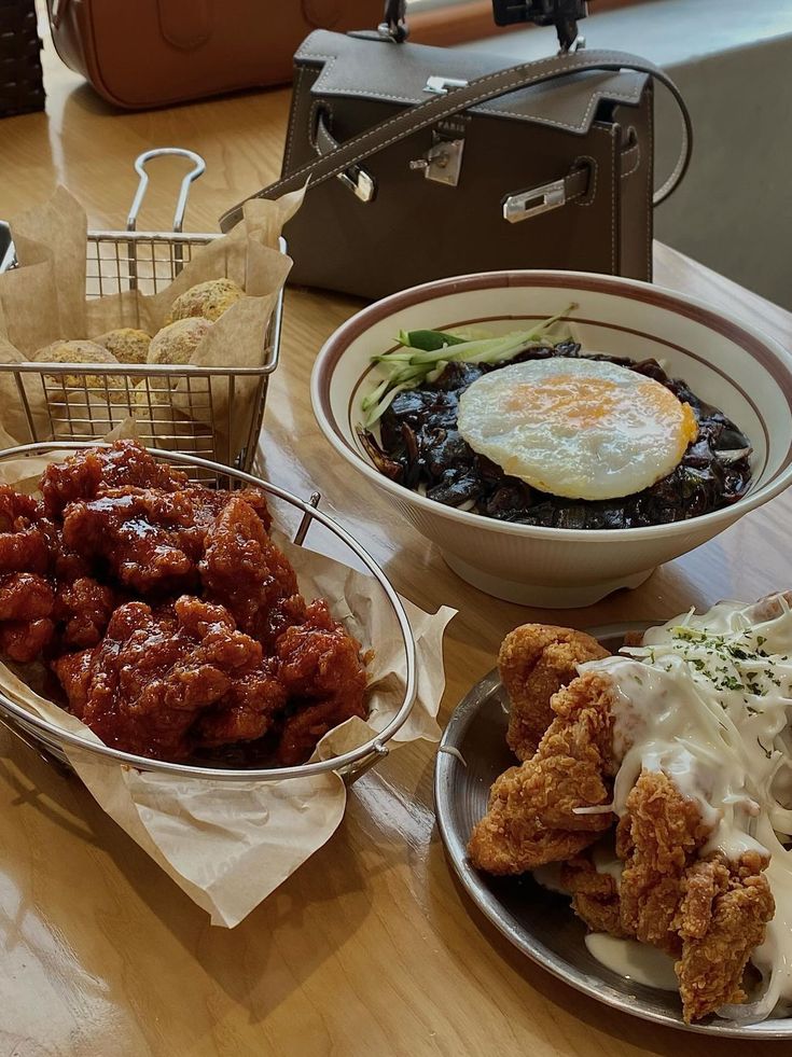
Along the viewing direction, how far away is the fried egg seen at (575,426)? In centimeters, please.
~71.5 cm.

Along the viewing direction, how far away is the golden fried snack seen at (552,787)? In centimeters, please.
~57.9 cm.

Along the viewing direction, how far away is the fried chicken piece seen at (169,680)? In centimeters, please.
~58.3 cm.

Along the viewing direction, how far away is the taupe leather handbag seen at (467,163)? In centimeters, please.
~87.9 cm.

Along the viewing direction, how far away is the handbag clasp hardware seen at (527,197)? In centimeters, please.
~85.6 cm.

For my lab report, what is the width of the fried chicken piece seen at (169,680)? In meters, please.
~0.054 m.

